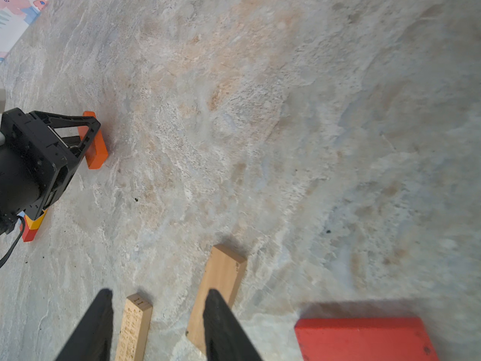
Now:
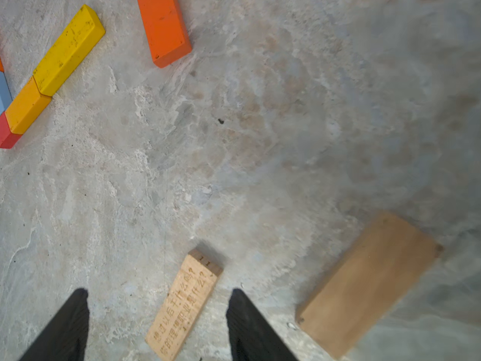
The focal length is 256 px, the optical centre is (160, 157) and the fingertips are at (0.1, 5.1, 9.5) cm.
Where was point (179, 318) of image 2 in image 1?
[128, 349]
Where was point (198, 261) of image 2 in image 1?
[132, 302]
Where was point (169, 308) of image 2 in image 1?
[122, 342]
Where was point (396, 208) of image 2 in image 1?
[226, 241]
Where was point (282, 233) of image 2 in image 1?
[177, 271]
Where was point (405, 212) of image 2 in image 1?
[230, 243]
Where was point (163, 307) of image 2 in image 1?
[119, 342]
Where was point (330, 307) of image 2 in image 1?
[198, 319]
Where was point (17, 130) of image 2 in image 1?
[34, 227]
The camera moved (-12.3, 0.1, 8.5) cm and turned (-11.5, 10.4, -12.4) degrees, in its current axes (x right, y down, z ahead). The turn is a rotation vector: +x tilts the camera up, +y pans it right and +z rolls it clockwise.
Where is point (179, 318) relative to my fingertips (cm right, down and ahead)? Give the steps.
In image 1: (128, 349)
Lens distortion: small
Corrected for the turn = (128, 349) rotated by (11.5, -10.4, 12.4) degrees = (53, 271)
Disparity in x = 53 - 179 = -126 px
Pixels from centre = 53 - 160 = -107 px
Depth = (focal length * move right - pixels from centre * move ahead) / disparity = (256 * (-12.3) - (-107) * 8.5) / (-126) = (-3148.8 - (-909.5)) / (-126) = -2239.3 / (-126) = 17.8 cm
Right of the camera ~ 1.3 cm
Down from the camera ~ 10.5 cm
From the fingertips = (right, down, depth) - fingertips = (1.3, 10.5, 17.8) - (0.1, 5.1, 9.5) = (1.2, 5.4, 8.3) cm
Between the fingers? no
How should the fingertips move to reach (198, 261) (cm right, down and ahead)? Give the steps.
In image 1: (132, 302)
Lens distortion: small
Corrected for the turn = (132, 302) rotated by (11.5, -10.4, 12.4) degrees = (64, 232)
Disparity in x = 64 - 198 = -134 px
Pixels from centre = 64 - 160 = -96 px
Depth = (focal length * move right - pixels from centre * move ahead) / disparity = (256 * (-12.3) - (-96) * 8.5) / (-134) = (-3148.8 - (-816)) / (-134) = -2332.8 / (-134) = 17.4 cm
Right of the camera ~ 2.6 cm
Down from the camera ~ 6.6 cm
From the fingertips = (right, down, depth) - fingertips = (2.6, 6.6, 17.4) - (0.1, 5.1, 9.5) = (2.5, 1.5, 7.9) cm
Between the fingers? no
